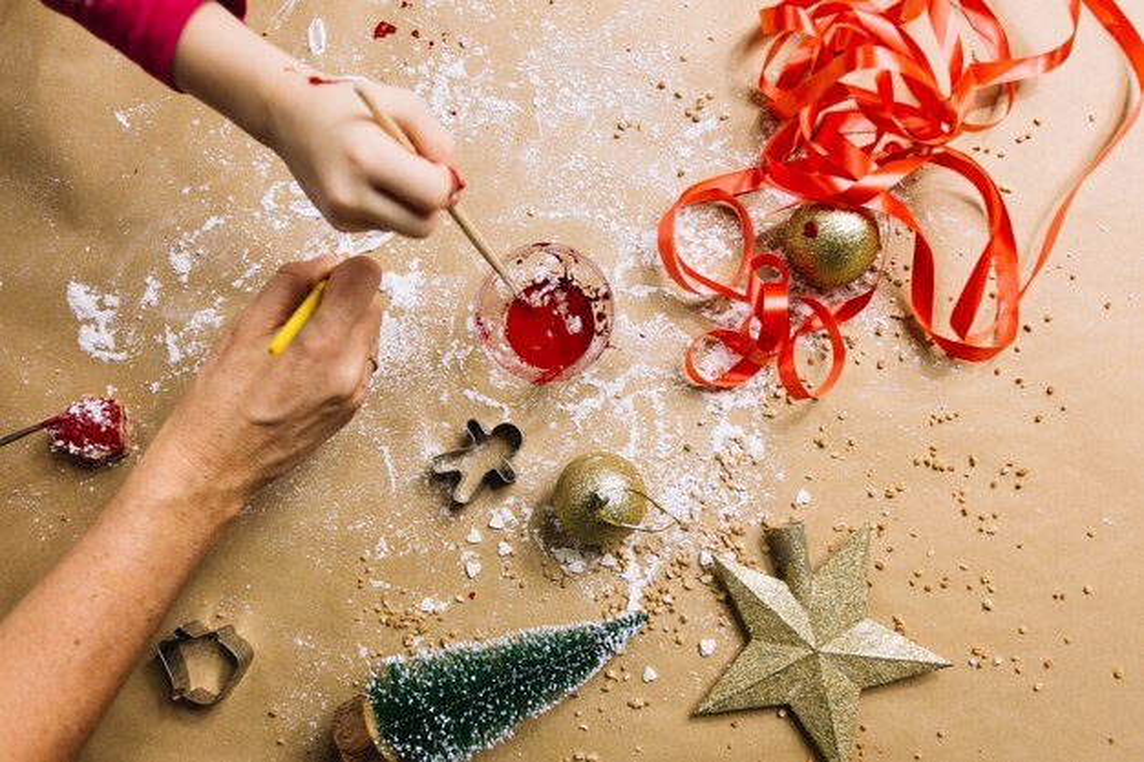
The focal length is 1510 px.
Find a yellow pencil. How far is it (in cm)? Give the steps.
Pixel: (298, 318)
Opposite edges: (271, 353), (328, 280)
Apparent size = √((328 − 271)² + (353 − 280)²) = 93 px
Physical size ≈ 4.7 cm
Depth = focal length × physical size ÷ apparent size = 1510 × 4.7 ÷ 93 = 76.3 cm
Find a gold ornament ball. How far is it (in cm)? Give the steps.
Pixel: (830, 243)
Opposite edges: (784, 243), (879, 243)
Apparent size = 879 − 784 = 95 px
Physical size ≈ 5.9 cm
Depth = focal length × physical size ÷ apparent size = 1510 × 5.9 ÷ 95 = 93.8 cm
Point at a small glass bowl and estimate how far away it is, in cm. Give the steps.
Pixel: (527, 276)
Opposite edges: (487, 353), (593, 264)
Apparent size = √((593 − 487)² + (353 − 264)²) = 138 px
Physical size ≈ 8.8 cm
Depth = focal length × physical size ÷ apparent size = 1510 × 8.8 ÷ 138 = 96.3 cm
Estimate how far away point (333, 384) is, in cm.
86.1
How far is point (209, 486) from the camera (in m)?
0.873
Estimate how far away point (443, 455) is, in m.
0.949
